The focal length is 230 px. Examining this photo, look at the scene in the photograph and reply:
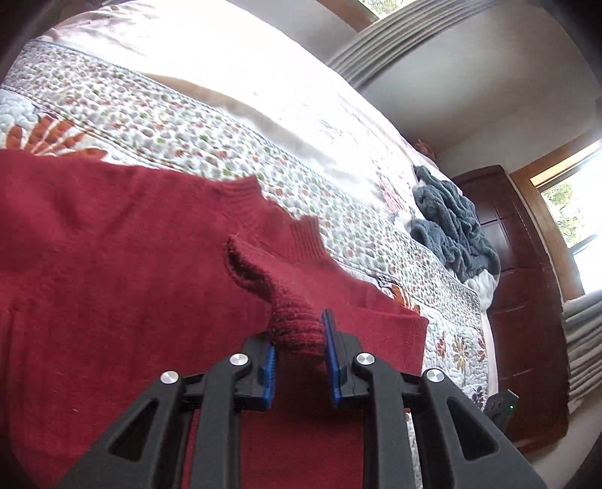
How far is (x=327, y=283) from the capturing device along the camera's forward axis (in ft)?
0.994

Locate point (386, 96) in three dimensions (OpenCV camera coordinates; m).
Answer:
(0.595, -1.114, 1.249)

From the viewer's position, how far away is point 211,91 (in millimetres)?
291

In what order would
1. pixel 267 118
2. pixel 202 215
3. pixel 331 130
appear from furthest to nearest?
pixel 331 130 → pixel 267 118 → pixel 202 215

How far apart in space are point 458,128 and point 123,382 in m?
2.277

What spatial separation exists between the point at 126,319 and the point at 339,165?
0.470 meters

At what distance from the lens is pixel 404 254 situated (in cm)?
48.6

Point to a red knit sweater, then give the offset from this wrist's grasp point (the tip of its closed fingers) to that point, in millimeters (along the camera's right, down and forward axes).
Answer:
[113,271], offset (-147, -23, 6)

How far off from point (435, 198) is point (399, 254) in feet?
1.514

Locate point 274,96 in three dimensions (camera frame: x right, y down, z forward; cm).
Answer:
(-6.1, -36.6, 43.7)

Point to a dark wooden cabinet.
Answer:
(526, 301)

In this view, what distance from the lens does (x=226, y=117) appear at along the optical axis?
0.304m

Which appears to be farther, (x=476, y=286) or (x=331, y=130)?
(x=476, y=286)

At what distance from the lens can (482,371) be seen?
1.783 ft

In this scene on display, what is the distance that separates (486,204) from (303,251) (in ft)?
4.817

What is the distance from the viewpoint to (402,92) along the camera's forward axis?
120.4cm

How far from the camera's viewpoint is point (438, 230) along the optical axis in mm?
668

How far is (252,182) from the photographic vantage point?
0.898 ft

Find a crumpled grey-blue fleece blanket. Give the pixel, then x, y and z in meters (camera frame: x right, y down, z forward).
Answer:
(455, 233), at (0.600, -0.088, 0.751)
